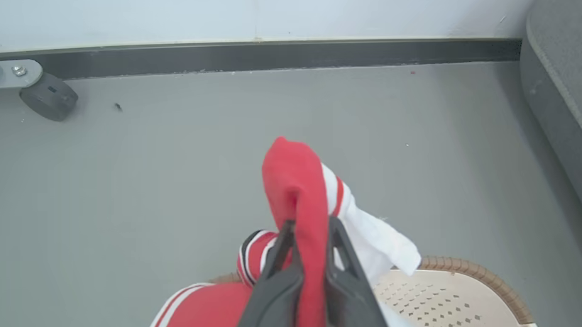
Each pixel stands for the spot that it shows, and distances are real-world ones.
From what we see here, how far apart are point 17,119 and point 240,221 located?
34.7 cm

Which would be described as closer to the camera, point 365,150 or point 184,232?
point 184,232

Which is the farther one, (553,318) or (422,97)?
(422,97)

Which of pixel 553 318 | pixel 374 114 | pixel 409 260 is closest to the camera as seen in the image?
pixel 409 260

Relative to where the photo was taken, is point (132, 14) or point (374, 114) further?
point (374, 114)

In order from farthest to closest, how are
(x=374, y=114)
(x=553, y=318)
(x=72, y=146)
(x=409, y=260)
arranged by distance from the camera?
(x=374, y=114) → (x=72, y=146) → (x=553, y=318) → (x=409, y=260)

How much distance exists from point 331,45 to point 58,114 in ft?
1.32

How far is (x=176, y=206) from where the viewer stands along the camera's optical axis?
1.457 ft

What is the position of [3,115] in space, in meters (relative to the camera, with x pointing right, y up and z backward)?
(-0.399, 0.066, -0.498)

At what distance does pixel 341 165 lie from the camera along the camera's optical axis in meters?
0.49

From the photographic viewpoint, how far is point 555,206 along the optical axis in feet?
1.59

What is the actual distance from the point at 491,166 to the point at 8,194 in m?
0.67

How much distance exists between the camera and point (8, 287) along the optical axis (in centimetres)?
37.6

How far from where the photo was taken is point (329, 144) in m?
0.51

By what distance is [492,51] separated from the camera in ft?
2.01

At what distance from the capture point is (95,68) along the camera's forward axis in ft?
1.74

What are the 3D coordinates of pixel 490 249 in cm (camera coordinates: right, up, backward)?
(27.4, -11.6, -44.2)

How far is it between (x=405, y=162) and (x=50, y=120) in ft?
1.67

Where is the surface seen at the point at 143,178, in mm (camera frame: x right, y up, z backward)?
(-192, -20, -462)

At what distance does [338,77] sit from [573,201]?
1.366 ft

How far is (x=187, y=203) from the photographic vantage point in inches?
17.61

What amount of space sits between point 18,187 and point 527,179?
0.71 metres

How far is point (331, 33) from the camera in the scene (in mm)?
548
